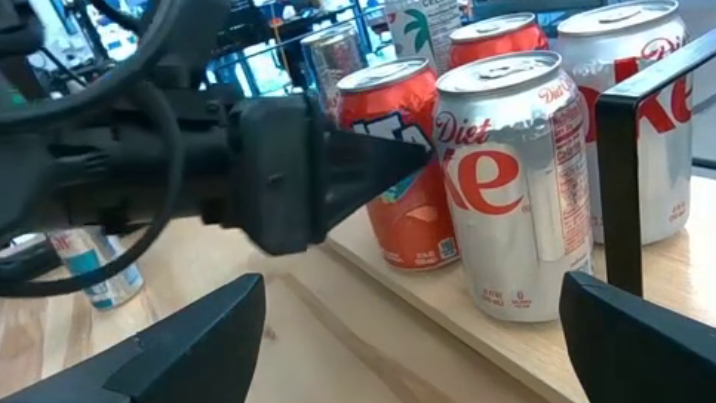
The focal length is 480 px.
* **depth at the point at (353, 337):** 34.7 centimetres
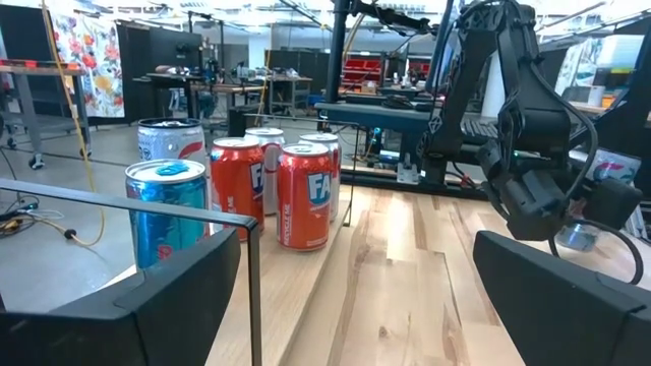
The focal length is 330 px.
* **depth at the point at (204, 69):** 456.3 centimetres
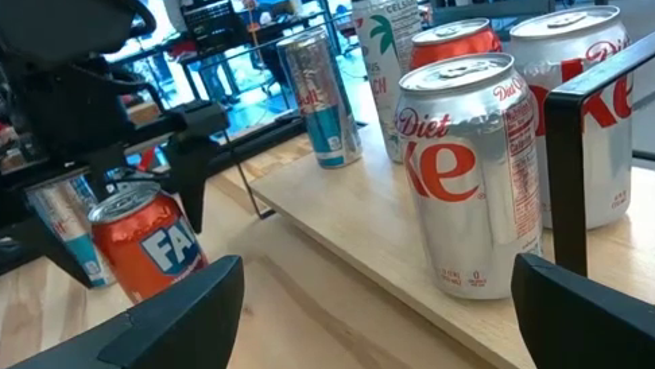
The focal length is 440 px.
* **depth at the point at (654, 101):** 230.6 centimetres
